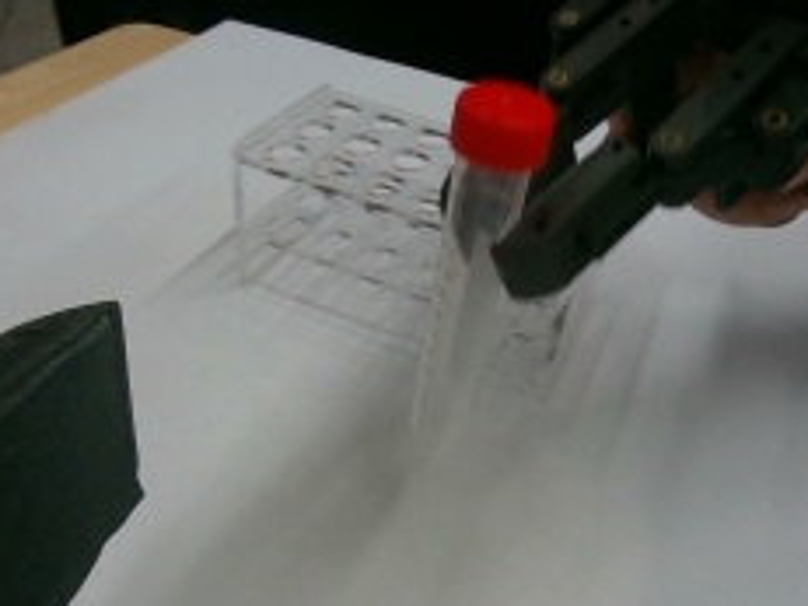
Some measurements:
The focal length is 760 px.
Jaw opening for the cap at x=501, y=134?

about 2.1 centimetres

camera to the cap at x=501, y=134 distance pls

about 15.2 centimetres

